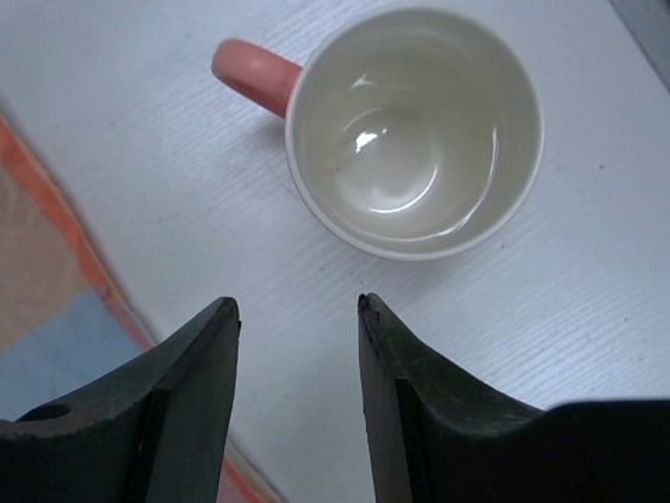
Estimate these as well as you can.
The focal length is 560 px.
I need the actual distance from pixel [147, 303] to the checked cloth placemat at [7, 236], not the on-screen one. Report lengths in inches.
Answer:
The distance is about 2.9 in.
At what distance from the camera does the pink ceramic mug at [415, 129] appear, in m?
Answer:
The depth is 0.274 m.
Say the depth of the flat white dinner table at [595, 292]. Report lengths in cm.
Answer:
Around 28.3 cm.
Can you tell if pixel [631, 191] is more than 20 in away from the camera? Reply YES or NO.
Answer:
NO
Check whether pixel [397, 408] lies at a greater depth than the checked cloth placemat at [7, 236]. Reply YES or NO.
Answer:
NO
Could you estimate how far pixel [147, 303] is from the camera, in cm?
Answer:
Estimated at 27.7 cm.
